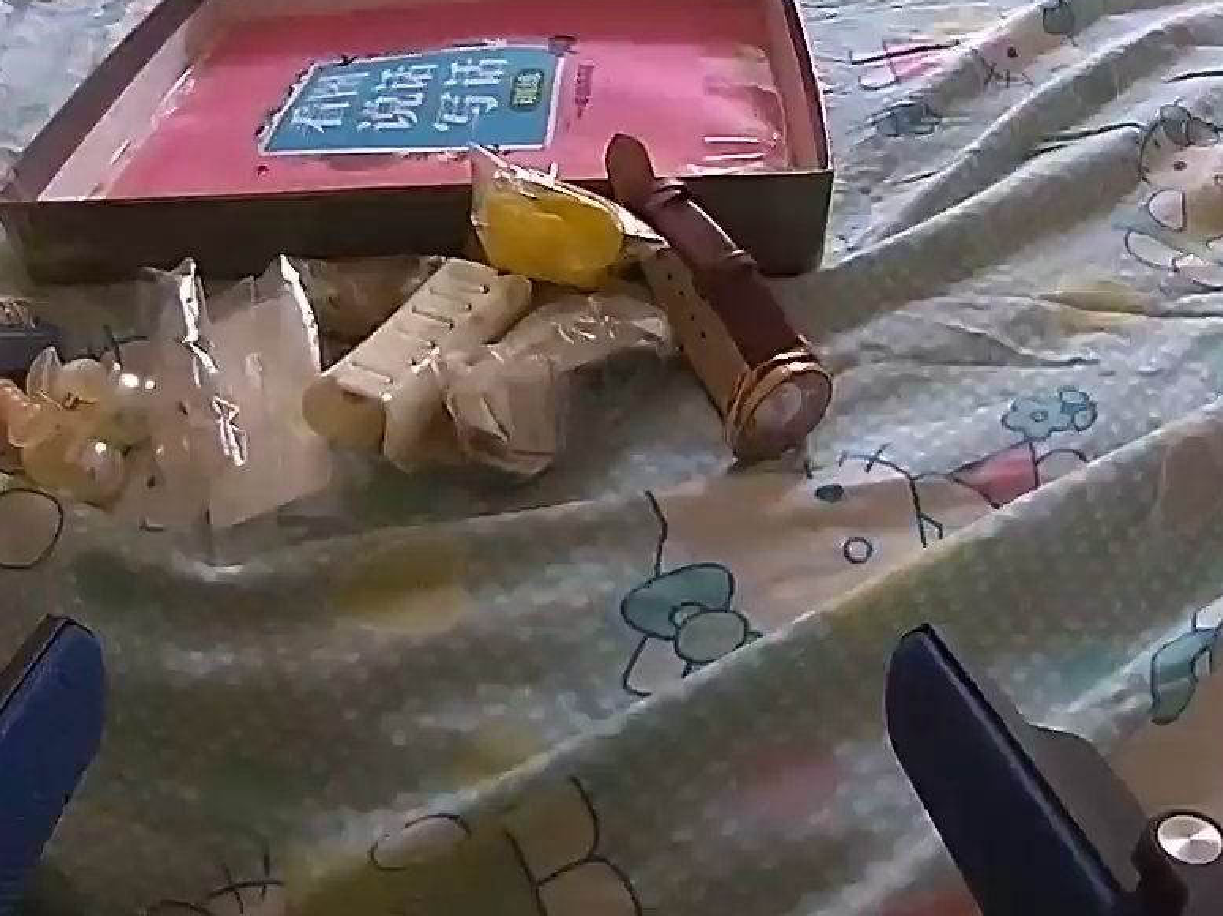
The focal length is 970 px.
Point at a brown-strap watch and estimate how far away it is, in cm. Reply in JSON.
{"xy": [745, 346], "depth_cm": 24.0}
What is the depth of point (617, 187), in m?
0.279
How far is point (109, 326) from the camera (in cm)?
32.4
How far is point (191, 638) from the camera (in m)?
0.234
